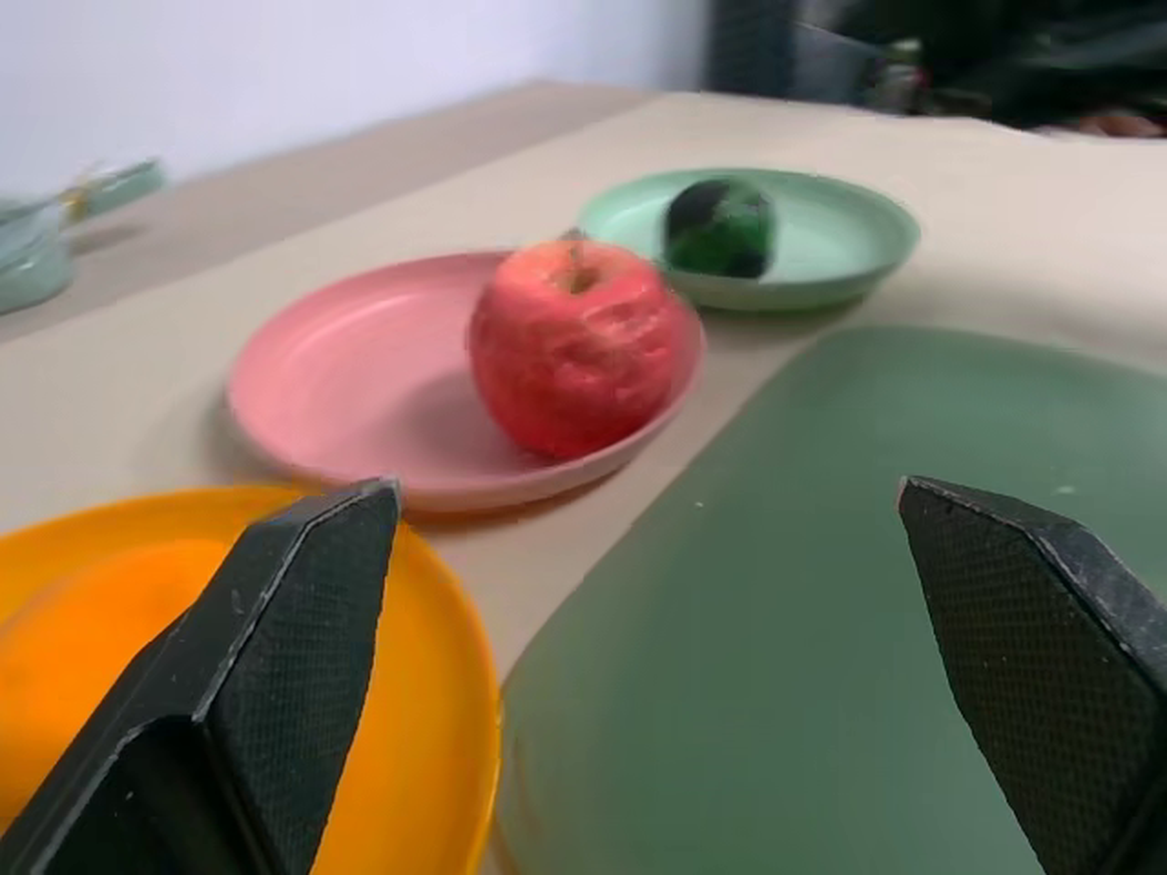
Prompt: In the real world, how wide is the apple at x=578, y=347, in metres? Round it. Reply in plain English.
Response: The breadth of the apple at x=578, y=347 is about 0.08 metres.

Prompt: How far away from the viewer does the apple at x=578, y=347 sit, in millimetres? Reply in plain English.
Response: Seen from the camera, the apple at x=578, y=347 lies at a depth of 236 millimetres.

